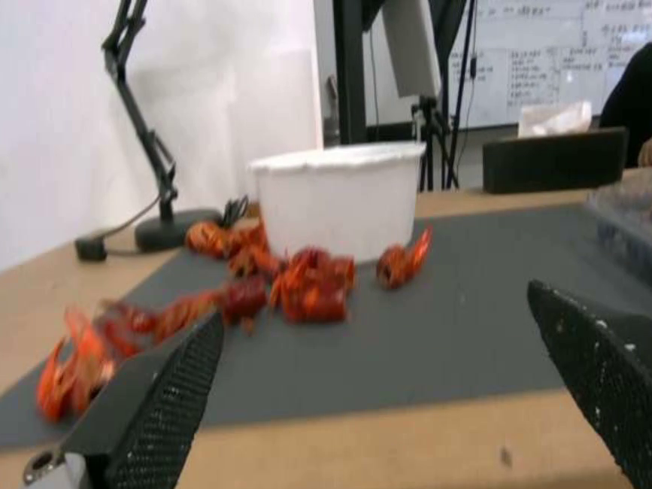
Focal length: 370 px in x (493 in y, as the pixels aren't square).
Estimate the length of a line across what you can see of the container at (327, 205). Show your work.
Physical span ≈ 17.9 cm
Edges: (261, 210), (415, 199)
Span in the image = √((415 - 261)² + (210 - 199)²) = 154 px
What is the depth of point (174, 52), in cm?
70.8
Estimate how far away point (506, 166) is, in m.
0.676
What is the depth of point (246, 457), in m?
0.187
